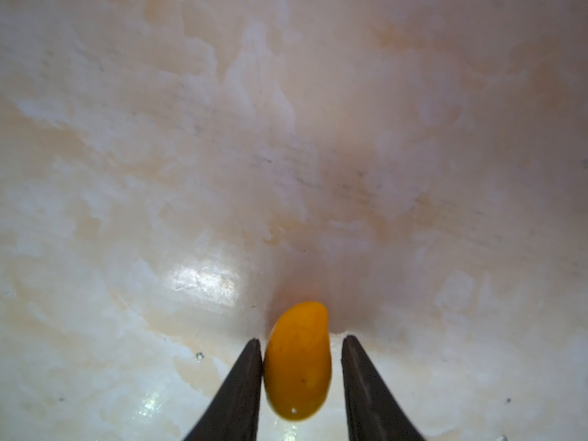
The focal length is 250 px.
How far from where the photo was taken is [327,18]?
8.1 centimetres

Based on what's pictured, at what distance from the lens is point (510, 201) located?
92 millimetres

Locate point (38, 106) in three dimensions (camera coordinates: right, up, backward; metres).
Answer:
(-0.090, 0.038, -0.089)

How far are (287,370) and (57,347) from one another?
102 millimetres

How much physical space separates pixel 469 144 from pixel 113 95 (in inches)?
5.07

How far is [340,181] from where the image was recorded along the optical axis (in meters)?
0.092

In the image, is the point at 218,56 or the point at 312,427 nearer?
the point at 218,56

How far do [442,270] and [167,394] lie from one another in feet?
0.422

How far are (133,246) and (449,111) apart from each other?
12.8cm

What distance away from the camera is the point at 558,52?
81 millimetres

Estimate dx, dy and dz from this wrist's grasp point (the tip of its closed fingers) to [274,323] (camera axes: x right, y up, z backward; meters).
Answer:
(-0.012, 0.008, -0.008)

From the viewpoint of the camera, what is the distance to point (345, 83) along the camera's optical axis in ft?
0.278

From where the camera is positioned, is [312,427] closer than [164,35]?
No

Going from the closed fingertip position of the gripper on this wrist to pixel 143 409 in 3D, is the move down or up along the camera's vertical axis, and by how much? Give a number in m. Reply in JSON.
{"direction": "down", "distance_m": 0.031}

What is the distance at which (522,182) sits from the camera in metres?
0.091

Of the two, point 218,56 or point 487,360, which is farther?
point 487,360

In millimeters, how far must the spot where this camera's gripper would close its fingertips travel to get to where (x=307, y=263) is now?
32

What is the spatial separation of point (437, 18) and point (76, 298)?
6.60 inches

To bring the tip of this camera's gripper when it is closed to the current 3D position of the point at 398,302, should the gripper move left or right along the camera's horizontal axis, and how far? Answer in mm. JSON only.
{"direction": "right", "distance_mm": 39}

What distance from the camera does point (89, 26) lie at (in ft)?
0.273

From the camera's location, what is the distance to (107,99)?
8.8 centimetres

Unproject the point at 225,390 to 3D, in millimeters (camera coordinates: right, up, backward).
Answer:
(-19, -45, -73)

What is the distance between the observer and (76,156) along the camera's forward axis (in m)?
0.093

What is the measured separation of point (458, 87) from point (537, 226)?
0.060 metres

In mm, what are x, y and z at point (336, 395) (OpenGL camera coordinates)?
(19, -73, -112)
